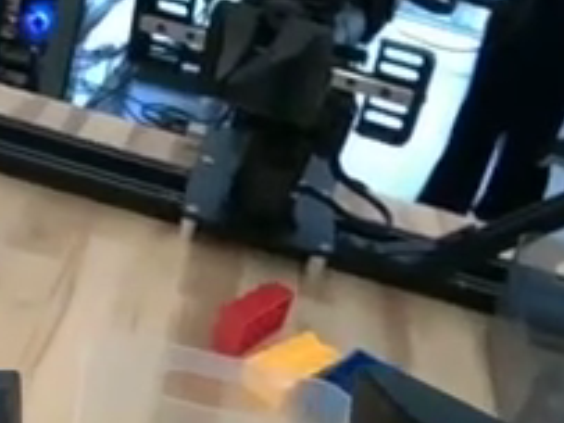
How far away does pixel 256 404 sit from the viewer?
0.57m

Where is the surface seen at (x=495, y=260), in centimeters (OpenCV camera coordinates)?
(17.4, 4.2, 80.1)

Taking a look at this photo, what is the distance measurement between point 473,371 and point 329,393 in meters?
0.16

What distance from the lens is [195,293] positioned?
2.168 feet

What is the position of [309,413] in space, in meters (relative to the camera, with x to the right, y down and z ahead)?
(0.015, 0.126, 0.569)

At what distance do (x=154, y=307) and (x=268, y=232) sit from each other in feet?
0.47

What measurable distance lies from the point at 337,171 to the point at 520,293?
17.0 cm

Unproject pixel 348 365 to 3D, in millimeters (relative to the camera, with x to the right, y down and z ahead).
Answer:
(41, 101, 603)

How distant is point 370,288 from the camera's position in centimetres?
75.3

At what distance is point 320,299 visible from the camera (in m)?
0.71

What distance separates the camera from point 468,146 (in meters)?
2.18

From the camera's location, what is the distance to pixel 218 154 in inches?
32.67

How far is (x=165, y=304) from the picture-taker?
2.088ft

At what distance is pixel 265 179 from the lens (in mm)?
732

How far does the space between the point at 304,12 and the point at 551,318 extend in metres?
0.32

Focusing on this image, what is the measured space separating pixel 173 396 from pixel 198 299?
0.12 metres

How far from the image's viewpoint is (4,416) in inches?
3.58
